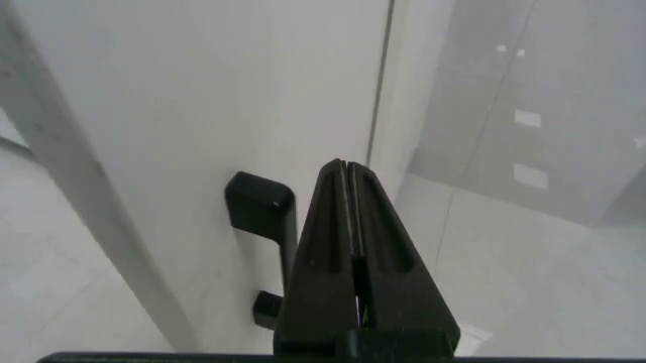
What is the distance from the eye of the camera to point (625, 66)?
792 mm

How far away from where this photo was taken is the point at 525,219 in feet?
3.709

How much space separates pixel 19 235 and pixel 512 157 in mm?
1523

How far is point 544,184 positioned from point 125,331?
1239mm

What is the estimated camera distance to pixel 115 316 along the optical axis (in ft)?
2.643

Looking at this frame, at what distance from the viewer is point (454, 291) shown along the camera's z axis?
90.0cm

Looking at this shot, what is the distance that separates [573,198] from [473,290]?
1.505 ft

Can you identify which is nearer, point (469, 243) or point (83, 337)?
point (83, 337)

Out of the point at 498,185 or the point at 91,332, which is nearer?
the point at 91,332

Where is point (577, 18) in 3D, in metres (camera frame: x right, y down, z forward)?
(0.606, -0.385, 0.775)

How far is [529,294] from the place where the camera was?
2.975 feet

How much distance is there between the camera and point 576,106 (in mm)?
879

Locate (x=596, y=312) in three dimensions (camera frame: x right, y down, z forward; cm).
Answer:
(73.5, 34.8, 88.0)

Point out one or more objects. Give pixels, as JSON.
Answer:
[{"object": "door handle", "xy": [260, 202]}]

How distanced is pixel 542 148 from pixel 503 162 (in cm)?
11.3

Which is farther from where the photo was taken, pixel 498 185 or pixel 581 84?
pixel 498 185

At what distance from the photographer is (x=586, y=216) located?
104.1cm

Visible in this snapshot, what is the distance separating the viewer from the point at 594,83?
834mm
